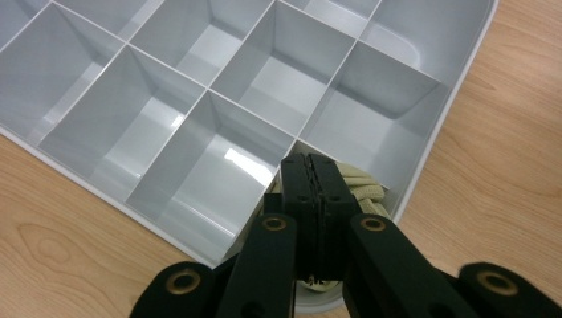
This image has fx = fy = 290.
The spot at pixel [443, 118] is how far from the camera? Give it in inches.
5.8
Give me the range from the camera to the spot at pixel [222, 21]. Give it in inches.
9.7
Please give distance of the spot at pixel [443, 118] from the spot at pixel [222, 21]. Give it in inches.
7.6
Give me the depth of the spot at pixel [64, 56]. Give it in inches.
8.4
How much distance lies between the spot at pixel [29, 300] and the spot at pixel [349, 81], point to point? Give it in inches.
10.6
